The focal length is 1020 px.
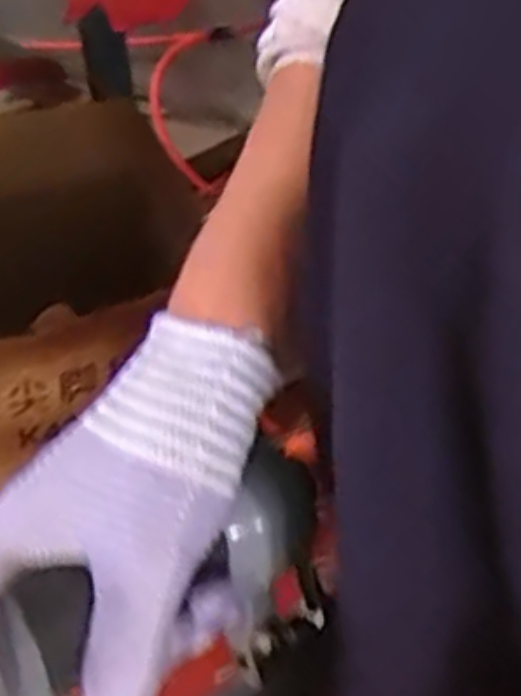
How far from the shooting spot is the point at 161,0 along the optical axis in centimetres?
63.7

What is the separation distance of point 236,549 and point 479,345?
141 mm

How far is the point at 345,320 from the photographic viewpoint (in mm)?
282

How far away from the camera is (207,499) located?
1.078ft

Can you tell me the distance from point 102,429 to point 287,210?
3.80 inches

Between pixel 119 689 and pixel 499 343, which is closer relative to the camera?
pixel 499 343

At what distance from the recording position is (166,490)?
12.62 inches

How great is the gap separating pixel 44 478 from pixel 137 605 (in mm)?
55

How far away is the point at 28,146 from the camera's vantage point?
2.920ft

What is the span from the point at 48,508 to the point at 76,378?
280mm

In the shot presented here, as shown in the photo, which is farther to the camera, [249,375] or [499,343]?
[249,375]

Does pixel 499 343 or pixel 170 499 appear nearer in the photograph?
pixel 499 343

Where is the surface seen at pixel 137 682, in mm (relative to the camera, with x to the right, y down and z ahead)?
(-38, 103, 321)

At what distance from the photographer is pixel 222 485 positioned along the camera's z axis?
1.096 ft

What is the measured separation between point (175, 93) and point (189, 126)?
0.056m

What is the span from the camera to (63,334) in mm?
587

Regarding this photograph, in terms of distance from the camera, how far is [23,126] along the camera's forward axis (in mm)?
865

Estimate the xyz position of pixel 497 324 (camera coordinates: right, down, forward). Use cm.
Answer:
(6.0, -0.6, 26.2)

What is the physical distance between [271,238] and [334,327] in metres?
0.069

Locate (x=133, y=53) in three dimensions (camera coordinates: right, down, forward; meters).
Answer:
(-0.152, -0.352, 1.192)

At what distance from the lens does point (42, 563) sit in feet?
1.102
